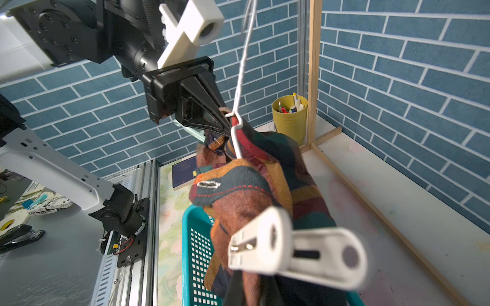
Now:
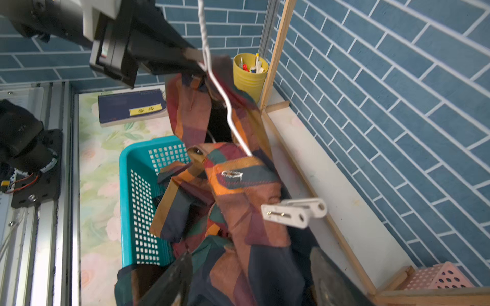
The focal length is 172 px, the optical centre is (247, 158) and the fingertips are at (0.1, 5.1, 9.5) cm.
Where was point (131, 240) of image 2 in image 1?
[189, 297]
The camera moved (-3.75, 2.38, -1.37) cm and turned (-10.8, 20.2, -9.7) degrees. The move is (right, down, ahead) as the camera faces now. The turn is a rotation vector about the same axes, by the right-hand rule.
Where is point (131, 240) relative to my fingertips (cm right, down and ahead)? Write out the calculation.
Match in image 1: (189, 297)
Lens distortion: small
Corrected for the turn = (189, 297) rotated by (10.8, -20.2, 9.7) degrees = (99, 256)
Parallax in x = 99 - 131 = -32 px
Pixels from centre = 99 - 247 = -148 px
Depth = (focal length * move right - pixels from centre * move ahead) / parallax = (172 * (-3.75) - (-148) * (-1.37)) / (-32) = (-645 - 202.76) / (-32) = -847.76 / (-32) = 26.5 cm
Right of the camera ≈ -18.0 cm
Down from the camera ≈ 11.8 cm
From the fingertips = (right, down, depth) - fingertips = (-18.0, 11.8, 26.5) - (0.1, 5.1, 9.5) = (-18.1, 6.7, 17.0) cm
Would the fingertips close on that exact spot? no
